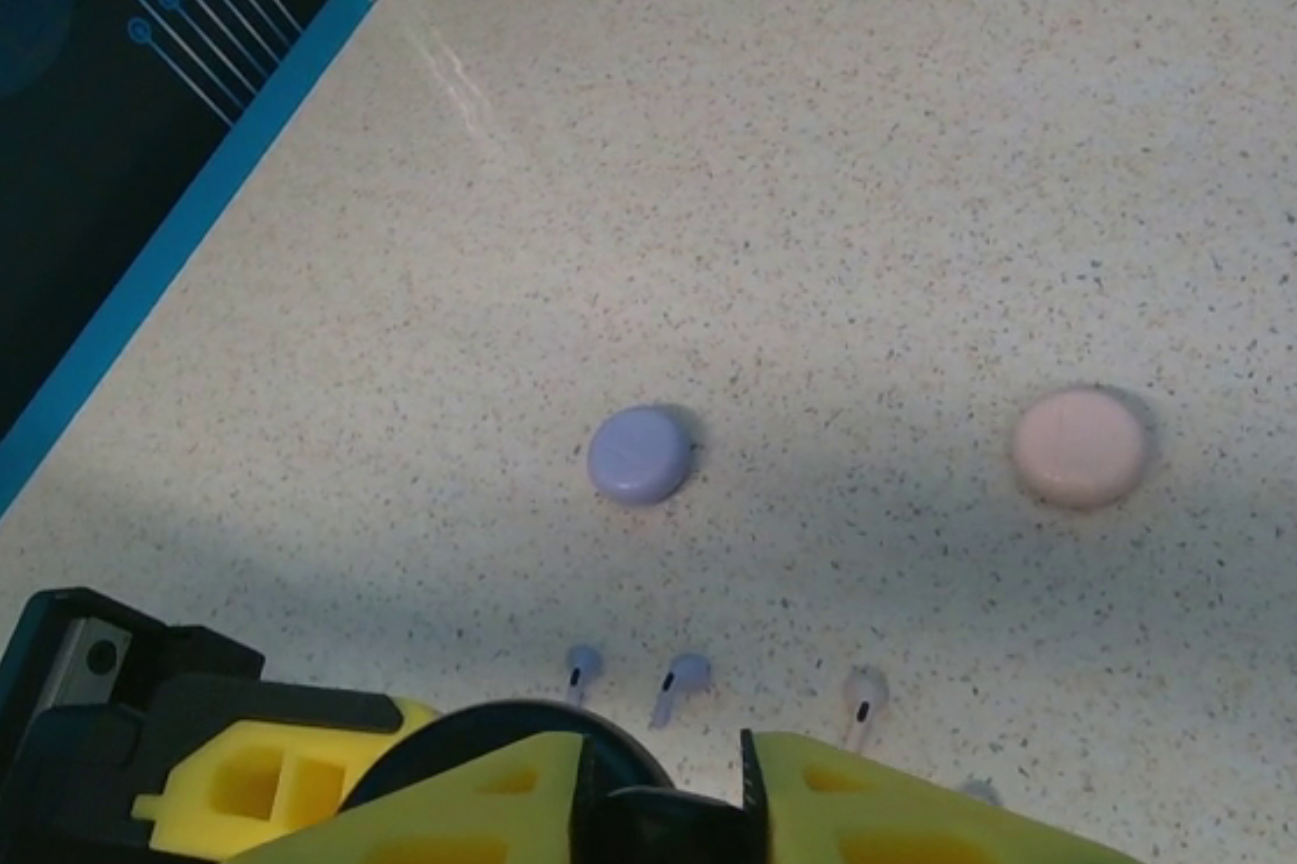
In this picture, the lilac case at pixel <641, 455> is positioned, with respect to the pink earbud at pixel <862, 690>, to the left.
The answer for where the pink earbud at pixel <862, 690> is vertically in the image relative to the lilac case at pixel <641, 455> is down.
